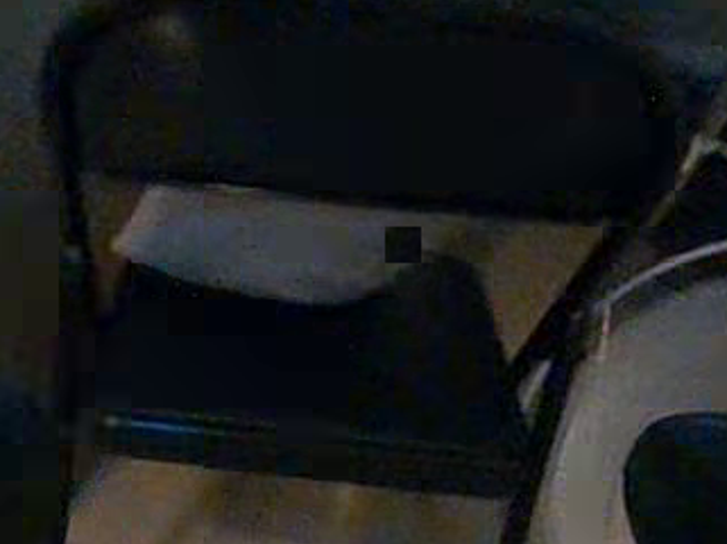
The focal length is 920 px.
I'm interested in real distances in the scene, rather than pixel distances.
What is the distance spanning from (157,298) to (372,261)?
198 millimetres

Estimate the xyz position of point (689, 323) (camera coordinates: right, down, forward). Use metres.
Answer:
(0.255, 0.042, 0.747)

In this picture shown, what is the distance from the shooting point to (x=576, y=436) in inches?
29.83

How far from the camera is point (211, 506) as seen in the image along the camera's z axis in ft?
3.376

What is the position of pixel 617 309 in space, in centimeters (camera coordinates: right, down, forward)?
(20.1, 3.2, 75.5)

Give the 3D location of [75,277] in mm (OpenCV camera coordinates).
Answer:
(-227, 4, 711)

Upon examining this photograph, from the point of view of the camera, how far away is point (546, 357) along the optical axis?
759 millimetres

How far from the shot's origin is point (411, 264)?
2.866 ft

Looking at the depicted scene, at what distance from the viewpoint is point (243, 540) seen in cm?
98.4

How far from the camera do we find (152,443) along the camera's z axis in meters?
0.695

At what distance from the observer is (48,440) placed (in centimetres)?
9.3

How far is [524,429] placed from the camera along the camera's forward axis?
2.415ft

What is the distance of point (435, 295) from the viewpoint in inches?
33.48
